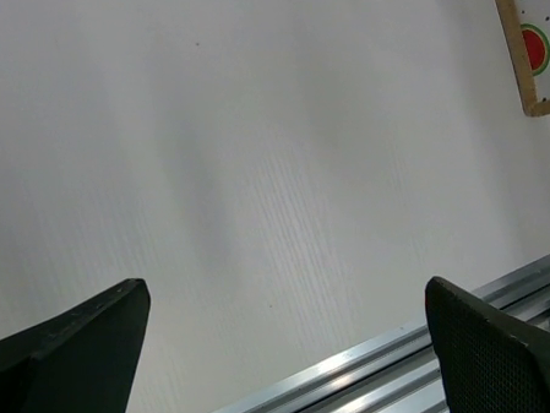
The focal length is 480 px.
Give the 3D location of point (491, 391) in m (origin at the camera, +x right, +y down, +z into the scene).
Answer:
(0.045, 0.038, 0.096)

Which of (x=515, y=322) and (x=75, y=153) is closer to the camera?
(x=515, y=322)

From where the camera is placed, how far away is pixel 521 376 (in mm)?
82

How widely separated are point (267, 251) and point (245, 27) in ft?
0.546

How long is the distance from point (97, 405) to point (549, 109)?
0.461 m

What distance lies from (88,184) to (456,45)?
33.1 cm

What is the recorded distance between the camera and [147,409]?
321mm

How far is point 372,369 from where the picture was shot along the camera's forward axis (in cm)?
39.2

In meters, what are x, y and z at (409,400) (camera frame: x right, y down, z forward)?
(0.115, 0.165, 0.399)

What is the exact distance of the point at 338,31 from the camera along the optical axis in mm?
386

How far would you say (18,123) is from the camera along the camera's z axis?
30.2cm

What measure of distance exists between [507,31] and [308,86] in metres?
0.215

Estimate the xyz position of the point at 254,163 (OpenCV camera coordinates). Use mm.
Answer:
(-15, -31, 356)

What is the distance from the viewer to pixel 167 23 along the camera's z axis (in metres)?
0.338

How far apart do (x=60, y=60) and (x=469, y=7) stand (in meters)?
0.348

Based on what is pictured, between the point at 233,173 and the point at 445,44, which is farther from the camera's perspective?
the point at 445,44

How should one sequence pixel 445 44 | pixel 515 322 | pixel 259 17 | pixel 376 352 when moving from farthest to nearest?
pixel 445 44 > pixel 376 352 > pixel 259 17 > pixel 515 322

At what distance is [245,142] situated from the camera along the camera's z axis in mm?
354

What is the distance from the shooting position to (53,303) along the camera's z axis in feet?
0.997

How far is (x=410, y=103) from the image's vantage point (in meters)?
0.408

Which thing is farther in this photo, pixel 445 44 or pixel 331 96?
pixel 445 44

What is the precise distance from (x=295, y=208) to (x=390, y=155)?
9.7 cm

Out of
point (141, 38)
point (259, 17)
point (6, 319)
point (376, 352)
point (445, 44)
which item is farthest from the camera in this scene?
point (445, 44)
